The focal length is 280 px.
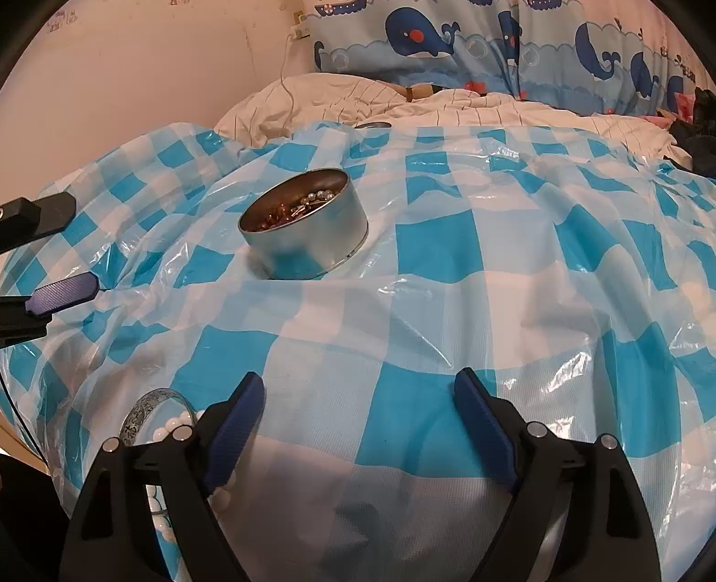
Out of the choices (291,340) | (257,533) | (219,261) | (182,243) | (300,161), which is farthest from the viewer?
(300,161)

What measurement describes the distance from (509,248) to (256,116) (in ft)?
2.574

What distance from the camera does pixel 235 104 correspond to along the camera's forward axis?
841 millimetres

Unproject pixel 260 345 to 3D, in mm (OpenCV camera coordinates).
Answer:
(-52, 29, 142)

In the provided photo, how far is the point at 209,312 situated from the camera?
0.561 feet

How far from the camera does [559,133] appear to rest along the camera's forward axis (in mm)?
352

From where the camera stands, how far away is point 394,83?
848mm

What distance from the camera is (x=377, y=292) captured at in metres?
0.156

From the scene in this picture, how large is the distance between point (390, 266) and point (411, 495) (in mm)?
128

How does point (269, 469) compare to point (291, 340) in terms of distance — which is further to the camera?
point (291, 340)

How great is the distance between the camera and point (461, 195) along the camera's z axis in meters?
0.218

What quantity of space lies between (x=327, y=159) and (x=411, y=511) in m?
0.375

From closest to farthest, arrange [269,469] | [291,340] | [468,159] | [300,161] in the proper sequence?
[269,469] < [291,340] < [468,159] < [300,161]

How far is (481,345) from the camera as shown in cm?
11.9

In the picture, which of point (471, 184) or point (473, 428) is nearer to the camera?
point (473, 428)

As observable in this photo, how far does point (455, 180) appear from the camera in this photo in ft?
0.911

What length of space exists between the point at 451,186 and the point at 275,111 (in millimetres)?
694

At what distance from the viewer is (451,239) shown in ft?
0.555

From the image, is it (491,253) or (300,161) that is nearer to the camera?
(491,253)

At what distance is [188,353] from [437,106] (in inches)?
33.74

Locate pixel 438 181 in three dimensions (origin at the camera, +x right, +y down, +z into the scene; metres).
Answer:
(0.083, -0.114, 0.266)

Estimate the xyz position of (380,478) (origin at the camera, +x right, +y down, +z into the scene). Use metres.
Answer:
(0.008, 0.063, 0.079)

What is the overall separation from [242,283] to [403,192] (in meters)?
0.169
